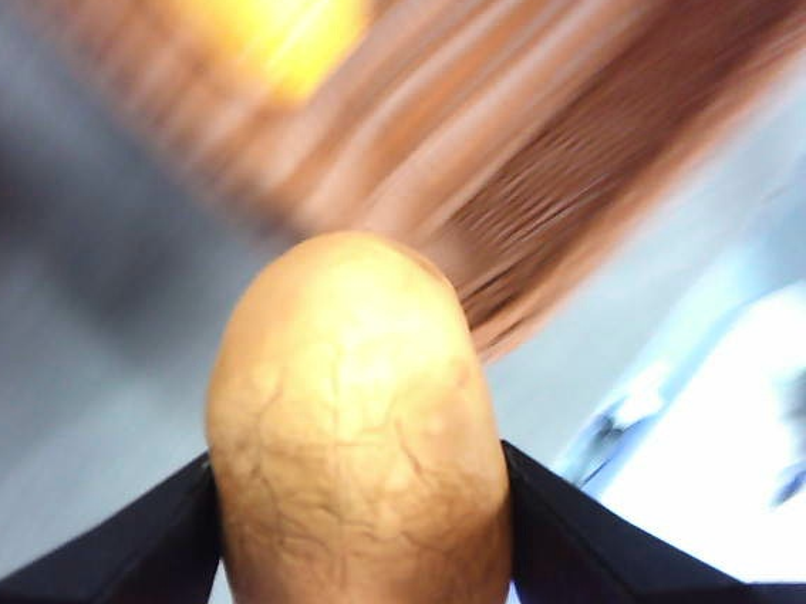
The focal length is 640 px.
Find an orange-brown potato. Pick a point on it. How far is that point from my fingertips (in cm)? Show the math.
Where the fingertips would meet: pixel (361, 463), depth ≈ 13.3 cm
Orange-brown potato: pixel (358, 466), depth ≈ 9.3 cm
Forward = object depth - fingertip depth = 9.3 - 13.3 = -4.0 cm
Right of the fingertips ≈ 0.0 cm
Down from the fingertips ≈ -0.8 cm
Distance = √(forward² + right² + down²) = √((-4.0)² + 0.0² + (-0.8)²) = 4.1 cm
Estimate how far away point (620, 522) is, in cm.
9.5
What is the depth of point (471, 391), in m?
0.11
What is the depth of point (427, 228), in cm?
30.4
